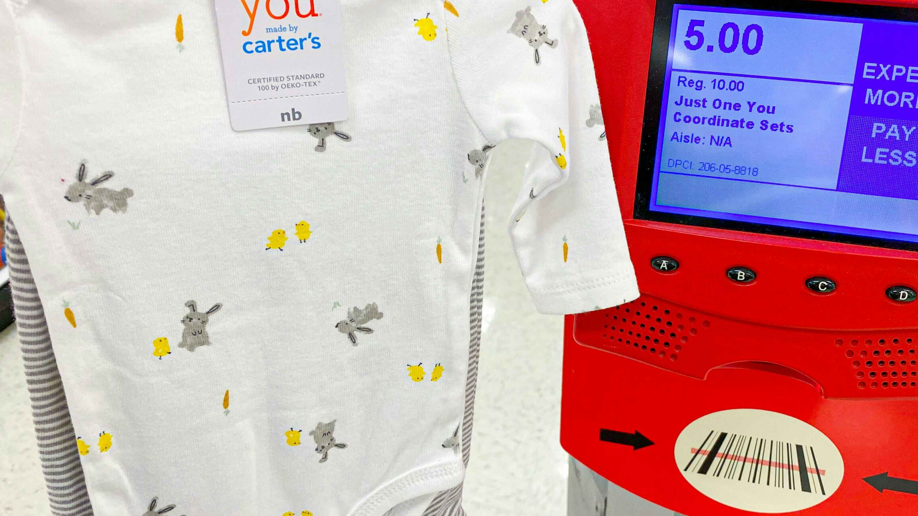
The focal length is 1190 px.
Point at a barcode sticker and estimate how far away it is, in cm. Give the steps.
Location: (759, 460)
Edge pixels: (674, 449), (844, 473)
Span in pixels = √((844 − 674)² + (473 − 449)²) = 172 px
True span ≈ 7.5 cm
Distance = focal length × true span / span in pixels = 1190 × 7.5 / 172 = 51.9 cm
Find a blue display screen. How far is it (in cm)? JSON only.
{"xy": [810, 119], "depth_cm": 47.4}
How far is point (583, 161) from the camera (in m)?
0.51
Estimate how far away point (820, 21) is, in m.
0.46
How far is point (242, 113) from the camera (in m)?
0.47
